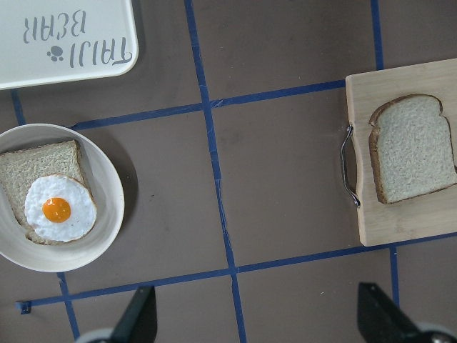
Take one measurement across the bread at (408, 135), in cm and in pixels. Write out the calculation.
Real span: about 13.5 cm
Opposite edges: (402, 97), (419, 195)
Apparent span = sqrt((419 - 402)^2 + (195 - 97)^2) = 99 px
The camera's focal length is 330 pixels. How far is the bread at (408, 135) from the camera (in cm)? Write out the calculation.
Distance = focal length * real span / apparent span = 330 * 13.5 / 99 = 45.0 cm
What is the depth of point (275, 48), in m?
0.43
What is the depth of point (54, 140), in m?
0.43
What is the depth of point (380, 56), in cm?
43.8
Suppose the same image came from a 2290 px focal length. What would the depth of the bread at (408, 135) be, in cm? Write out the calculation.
Distance = focal length * real span / apparent span = 2290 * 13.5 / 99 = 312.3 cm
